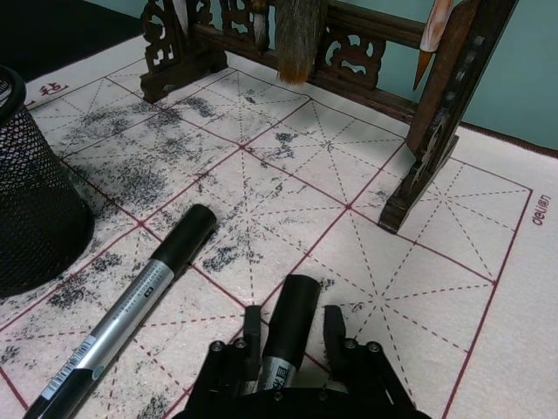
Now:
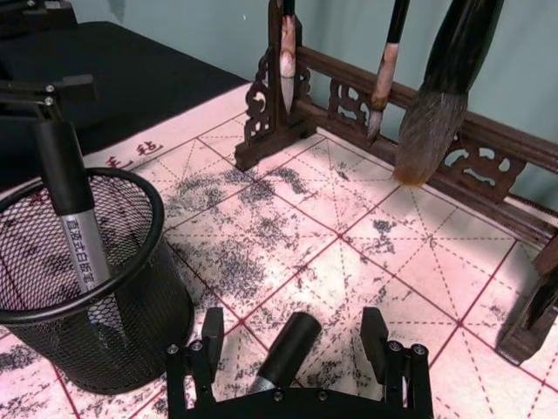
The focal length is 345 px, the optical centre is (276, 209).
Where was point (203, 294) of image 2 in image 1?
[104, 206]
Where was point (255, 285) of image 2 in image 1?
[156, 193]
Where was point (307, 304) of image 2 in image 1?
[207, 204]
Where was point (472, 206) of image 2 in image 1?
[351, 98]
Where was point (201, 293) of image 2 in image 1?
[102, 205]
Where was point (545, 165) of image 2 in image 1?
[399, 40]
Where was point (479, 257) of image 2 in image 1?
[371, 155]
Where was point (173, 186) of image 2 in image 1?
[78, 119]
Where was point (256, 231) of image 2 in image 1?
[160, 149]
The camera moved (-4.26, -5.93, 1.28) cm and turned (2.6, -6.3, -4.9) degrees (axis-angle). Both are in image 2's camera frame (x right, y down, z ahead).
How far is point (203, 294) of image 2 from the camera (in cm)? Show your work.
Same point in image 1: (104, 206)
Lens distortion: small
Corrected for the turn = (104, 206) rotated by (-2.6, 6.3, 4.9) degrees = (149, 209)
Disparity in y = 209 - 294 = -85 px
Pixels from centre = 209 - 209 = 0 px
Depth = (focal length × move down - pixels from centre × move ahead) / disparity = (345 × (-5.93) - 0 × 1.28) / (-85) = (-2045.85 - 0) / (-85) = -2045.85 / (-85) = 24.1 cm
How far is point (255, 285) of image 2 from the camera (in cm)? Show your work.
Same point in image 1: (156, 193)
Lens distortion: small
Corrected for the turn = (156, 193) rotated by (-2.6, 6.3, 4.9) degrees = (198, 201)
Disparity in y = 201 - 285 = -84 px
Pixels from centre = 201 - 209 = -8 px
Depth = (focal length × move down - pixels from centre × move ahead) / disparity = (345 × (-5.93) - (-8) × 1.28) / (-84) = (-2045.85 - (-10.24)) / (-84) = -2035.61 / (-84) = 24.2 cm
